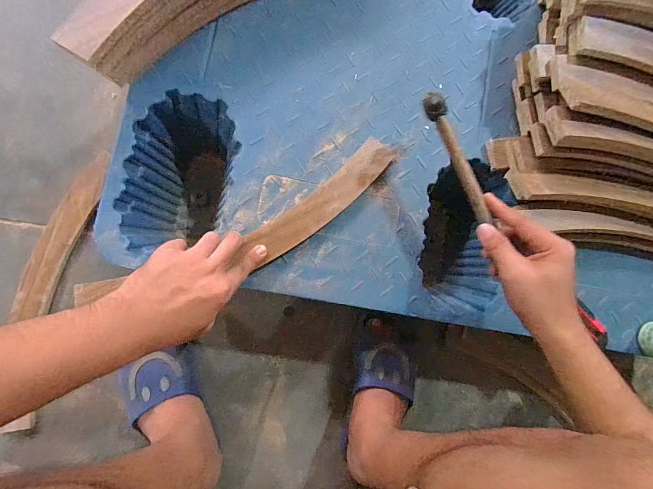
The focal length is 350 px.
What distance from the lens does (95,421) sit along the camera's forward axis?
550mm

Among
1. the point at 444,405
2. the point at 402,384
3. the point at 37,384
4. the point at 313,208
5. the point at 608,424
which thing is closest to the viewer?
the point at 37,384

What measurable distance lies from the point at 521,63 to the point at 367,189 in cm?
28.7

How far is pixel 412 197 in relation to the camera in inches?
19.63

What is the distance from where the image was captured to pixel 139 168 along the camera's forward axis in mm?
476

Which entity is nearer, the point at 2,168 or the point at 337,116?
the point at 337,116

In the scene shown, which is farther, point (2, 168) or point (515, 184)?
point (2, 168)

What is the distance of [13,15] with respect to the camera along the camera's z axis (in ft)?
1.920

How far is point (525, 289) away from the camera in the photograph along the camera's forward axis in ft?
1.206

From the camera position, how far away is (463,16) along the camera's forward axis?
536mm

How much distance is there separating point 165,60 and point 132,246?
0.259m

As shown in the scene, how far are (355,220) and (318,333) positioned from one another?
0.237 metres

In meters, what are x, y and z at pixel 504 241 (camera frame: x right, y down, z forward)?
(0.201, -0.003, 0.388)

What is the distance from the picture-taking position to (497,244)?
1.286 feet

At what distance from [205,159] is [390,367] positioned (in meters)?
0.445

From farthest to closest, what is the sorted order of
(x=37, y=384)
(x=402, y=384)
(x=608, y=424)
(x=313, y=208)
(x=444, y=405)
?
(x=444, y=405) → (x=402, y=384) → (x=313, y=208) → (x=608, y=424) → (x=37, y=384)

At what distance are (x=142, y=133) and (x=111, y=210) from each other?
0.369 feet

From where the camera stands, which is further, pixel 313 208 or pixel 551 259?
pixel 313 208

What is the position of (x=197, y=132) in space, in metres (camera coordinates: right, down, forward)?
(-0.196, -0.171, 0.525)

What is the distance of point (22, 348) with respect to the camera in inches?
9.71

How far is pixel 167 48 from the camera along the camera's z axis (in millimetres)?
465

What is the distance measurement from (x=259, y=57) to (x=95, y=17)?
0.196 meters

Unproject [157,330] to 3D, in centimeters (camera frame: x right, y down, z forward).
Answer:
(-16.1, 8.2, 32.9)
